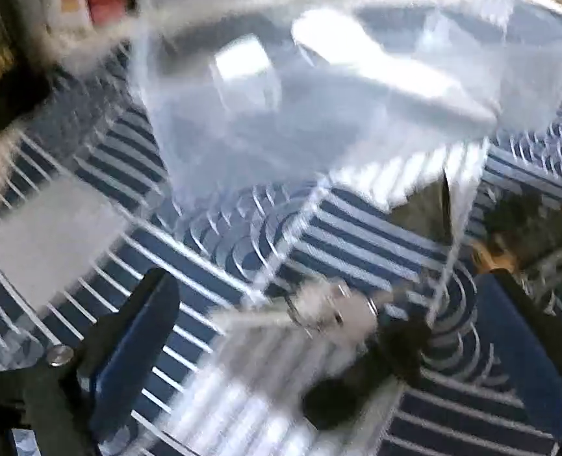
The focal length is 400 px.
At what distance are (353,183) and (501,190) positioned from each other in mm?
88

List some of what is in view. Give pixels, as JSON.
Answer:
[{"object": "clear bin", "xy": [341, 82]}]

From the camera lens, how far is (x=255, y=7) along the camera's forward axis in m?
0.29

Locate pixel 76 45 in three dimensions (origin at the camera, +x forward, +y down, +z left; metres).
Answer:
(0.268, -0.138, 0.171)

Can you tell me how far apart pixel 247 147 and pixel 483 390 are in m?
0.15

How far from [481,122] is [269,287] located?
0.15 meters

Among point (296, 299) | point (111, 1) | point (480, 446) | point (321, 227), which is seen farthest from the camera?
point (111, 1)

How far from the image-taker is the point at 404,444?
131 millimetres

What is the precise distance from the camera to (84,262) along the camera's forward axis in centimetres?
17.9

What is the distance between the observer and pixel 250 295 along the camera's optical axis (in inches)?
6.82

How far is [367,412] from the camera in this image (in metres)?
0.14

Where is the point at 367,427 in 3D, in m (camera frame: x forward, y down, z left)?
(0.137, 0.078, -0.030)

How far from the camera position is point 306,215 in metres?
0.20

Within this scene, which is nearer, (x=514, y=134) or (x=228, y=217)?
(x=228, y=217)

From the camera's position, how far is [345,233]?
191mm

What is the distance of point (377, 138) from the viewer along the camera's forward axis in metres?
0.20

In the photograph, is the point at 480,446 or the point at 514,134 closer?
the point at 480,446

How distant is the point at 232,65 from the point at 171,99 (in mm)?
88
